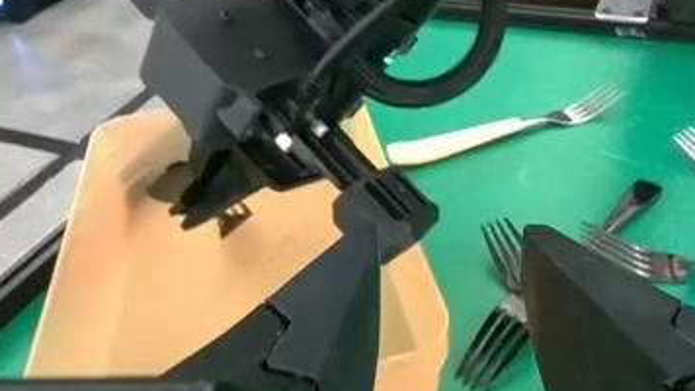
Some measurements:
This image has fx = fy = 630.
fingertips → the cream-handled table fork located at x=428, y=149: 37.8 centimeters
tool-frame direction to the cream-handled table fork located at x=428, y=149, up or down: down
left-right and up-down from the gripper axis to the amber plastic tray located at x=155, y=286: left 16.1 centimeters, down 16.5 centimeters
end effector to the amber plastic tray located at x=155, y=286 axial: 24.6 centimeters
